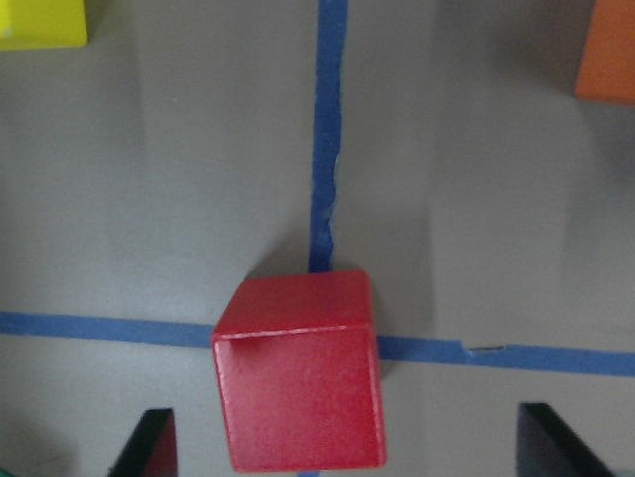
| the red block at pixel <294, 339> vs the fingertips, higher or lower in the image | higher |
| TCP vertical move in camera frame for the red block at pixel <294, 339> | up |
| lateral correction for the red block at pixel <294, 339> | left |
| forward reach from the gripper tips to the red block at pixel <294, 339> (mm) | 9 |
